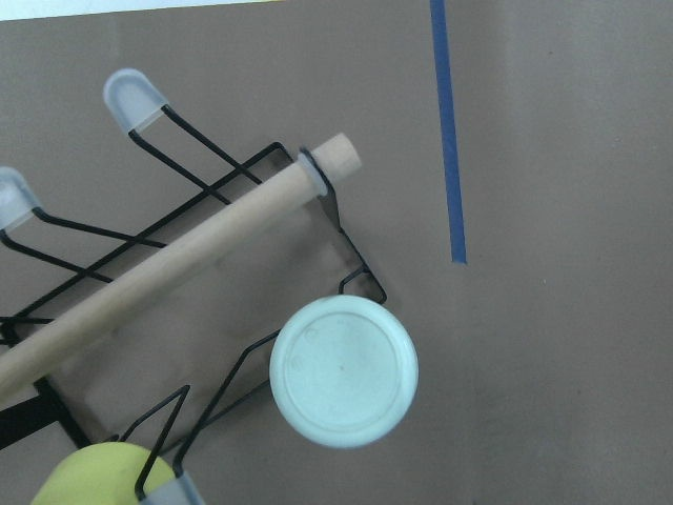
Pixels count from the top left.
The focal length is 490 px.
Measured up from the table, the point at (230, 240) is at 16.8 cm.
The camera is 34.0 cm above the table.
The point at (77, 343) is 17.0 cm above the table.
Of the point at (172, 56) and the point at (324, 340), the point at (172, 56) is lower.
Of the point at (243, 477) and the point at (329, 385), the point at (243, 477) is lower.
